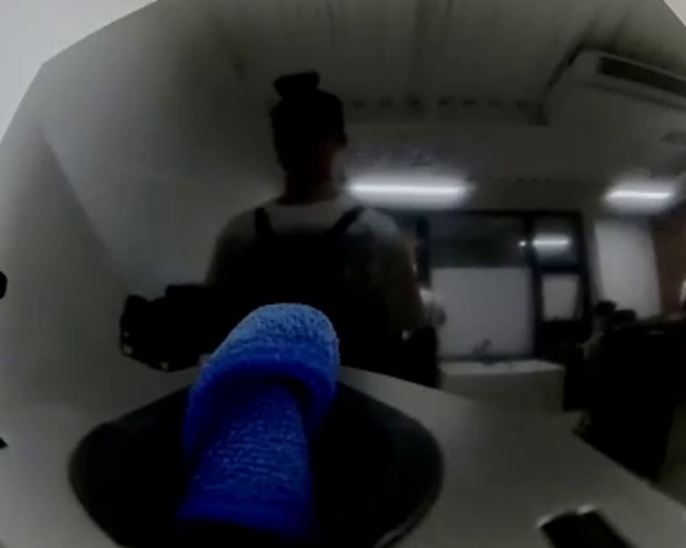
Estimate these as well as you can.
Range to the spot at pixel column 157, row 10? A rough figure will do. 26cm.
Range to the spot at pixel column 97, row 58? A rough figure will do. 26cm.
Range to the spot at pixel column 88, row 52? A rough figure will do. 27cm.
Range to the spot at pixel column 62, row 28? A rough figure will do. 35cm.
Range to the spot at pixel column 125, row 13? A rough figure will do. 56cm.
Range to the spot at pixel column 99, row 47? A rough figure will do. 27cm.
